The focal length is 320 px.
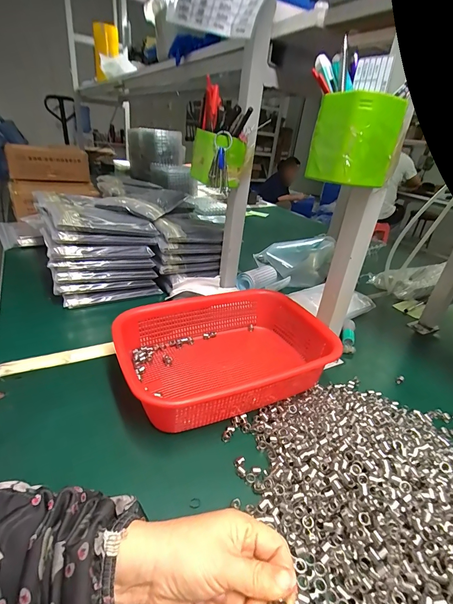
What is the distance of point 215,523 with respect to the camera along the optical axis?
226mm

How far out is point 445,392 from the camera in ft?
1.791

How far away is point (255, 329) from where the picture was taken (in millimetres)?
568

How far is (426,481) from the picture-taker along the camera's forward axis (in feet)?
0.996

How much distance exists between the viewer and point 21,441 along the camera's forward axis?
345 mm

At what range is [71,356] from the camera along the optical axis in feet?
1.567

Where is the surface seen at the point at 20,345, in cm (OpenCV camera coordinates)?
(-39.0, 8.3, 60.3)

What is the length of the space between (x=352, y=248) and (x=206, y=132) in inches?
12.57

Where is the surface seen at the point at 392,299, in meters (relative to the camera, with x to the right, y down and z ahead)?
(0.410, -0.004, 0.793)

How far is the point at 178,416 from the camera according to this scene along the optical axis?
1.144 ft

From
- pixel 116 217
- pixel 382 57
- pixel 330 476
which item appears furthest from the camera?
pixel 116 217

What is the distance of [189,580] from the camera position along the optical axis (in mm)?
198

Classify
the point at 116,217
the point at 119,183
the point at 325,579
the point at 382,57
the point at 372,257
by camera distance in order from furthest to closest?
the point at 372,257
the point at 119,183
the point at 116,217
the point at 382,57
the point at 325,579

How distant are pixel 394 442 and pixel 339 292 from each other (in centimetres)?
20.0

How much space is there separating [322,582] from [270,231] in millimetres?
1513

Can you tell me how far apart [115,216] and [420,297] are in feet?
2.422

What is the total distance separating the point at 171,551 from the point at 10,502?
12.6cm

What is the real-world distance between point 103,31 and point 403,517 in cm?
206.8

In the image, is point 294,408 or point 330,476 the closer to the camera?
point 330,476

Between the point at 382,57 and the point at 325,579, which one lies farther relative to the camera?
the point at 382,57

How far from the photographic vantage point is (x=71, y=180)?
4.325ft

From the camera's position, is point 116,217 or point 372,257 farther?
point 372,257

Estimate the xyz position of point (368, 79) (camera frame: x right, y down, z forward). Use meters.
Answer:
(0.156, -0.244, 0.361)
